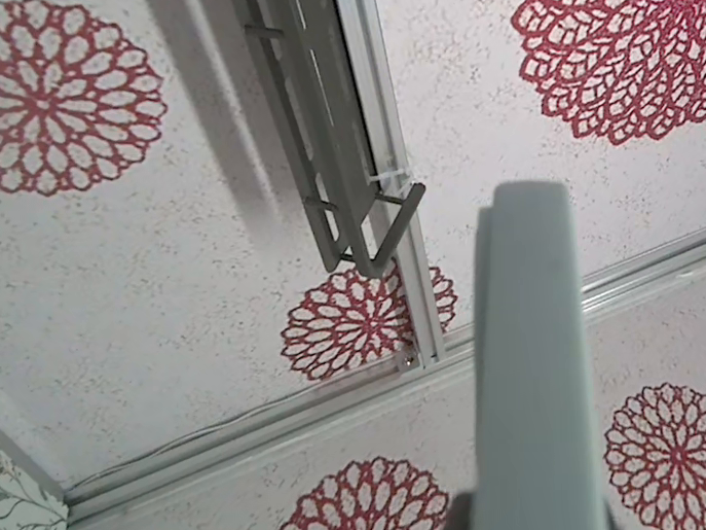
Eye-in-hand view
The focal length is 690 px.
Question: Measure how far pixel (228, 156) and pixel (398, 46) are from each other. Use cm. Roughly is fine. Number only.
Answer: 18

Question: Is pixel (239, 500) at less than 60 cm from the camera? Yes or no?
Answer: No.

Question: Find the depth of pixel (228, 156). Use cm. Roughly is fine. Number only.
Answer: 66

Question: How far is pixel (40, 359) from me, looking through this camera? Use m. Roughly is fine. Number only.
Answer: 0.79

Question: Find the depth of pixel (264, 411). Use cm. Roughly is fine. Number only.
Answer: 93

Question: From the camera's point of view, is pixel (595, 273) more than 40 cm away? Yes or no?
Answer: Yes.

